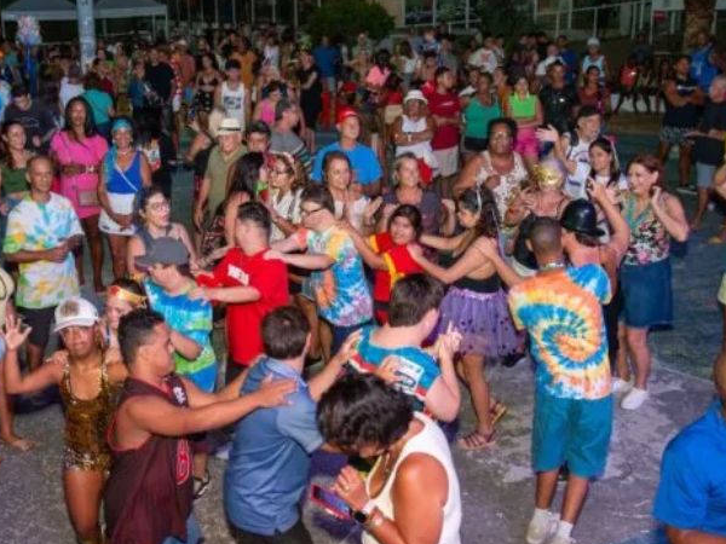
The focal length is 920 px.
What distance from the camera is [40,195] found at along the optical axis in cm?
626

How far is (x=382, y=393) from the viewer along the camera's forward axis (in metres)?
3.05

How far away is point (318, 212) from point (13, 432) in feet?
8.15

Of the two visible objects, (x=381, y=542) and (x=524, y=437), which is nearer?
(x=381, y=542)

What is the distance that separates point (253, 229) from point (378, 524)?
2.38m

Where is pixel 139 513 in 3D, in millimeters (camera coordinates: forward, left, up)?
(3694, 892, -964)

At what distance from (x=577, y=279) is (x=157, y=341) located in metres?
2.01

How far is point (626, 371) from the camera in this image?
6.56 meters

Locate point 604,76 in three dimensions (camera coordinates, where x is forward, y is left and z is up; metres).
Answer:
(14.78, -3.89, 3.15)

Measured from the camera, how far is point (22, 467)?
568 cm

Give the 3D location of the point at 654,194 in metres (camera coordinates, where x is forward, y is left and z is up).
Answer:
(5.99, -1.89, 0.51)

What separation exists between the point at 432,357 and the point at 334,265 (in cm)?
176

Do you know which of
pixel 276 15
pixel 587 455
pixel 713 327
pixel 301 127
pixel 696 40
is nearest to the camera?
pixel 587 455

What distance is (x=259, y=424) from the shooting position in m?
3.52

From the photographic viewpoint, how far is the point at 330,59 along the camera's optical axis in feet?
58.2

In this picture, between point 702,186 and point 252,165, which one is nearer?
point 252,165

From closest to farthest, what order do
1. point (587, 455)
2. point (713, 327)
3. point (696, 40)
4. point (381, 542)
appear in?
1. point (381, 542)
2. point (587, 455)
3. point (713, 327)
4. point (696, 40)

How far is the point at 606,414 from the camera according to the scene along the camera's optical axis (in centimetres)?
449

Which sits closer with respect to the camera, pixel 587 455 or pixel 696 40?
pixel 587 455

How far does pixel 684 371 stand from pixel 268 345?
13.9 ft

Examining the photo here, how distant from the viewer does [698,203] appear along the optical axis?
34.4 feet

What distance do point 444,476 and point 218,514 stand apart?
250 centimetres

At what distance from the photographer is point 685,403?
6357 millimetres
